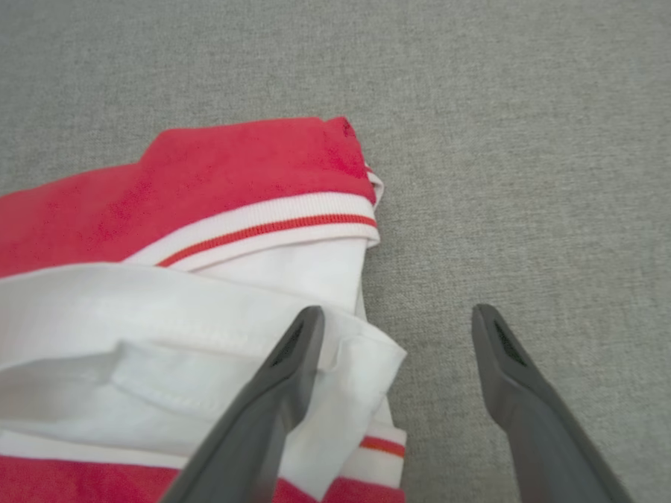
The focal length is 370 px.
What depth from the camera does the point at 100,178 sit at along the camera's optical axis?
0.15 metres

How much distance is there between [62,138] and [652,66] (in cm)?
27.0

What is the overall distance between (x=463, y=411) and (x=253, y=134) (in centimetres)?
12.3

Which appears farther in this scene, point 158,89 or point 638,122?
point 158,89

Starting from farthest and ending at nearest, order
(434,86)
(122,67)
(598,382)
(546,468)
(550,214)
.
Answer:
(122,67)
(434,86)
(550,214)
(598,382)
(546,468)

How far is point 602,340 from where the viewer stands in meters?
0.12

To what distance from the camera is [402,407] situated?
120 millimetres

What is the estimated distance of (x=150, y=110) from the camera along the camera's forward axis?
179 millimetres

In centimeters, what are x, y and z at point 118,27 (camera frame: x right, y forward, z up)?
(-10.8, 20.5, 11.1)

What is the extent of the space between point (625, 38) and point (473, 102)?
0.09m

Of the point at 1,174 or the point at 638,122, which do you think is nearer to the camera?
the point at 638,122

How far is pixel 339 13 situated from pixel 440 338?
0.538ft

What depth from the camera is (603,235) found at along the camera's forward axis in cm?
13.0

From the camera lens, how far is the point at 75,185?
15.4cm

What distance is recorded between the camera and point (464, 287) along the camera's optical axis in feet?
0.43

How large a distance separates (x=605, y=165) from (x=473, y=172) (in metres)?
0.06

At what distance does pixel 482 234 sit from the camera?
0.447 feet

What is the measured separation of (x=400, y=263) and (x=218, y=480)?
96 mm

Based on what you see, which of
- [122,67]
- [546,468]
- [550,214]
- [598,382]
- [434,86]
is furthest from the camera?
[122,67]

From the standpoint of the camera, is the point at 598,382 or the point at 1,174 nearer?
the point at 598,382

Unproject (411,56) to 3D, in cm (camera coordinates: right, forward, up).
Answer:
(3.5, 17.2, 9.0)

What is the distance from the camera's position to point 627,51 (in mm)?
161

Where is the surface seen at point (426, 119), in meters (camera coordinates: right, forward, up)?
(0.039, 0.158, 0.056)
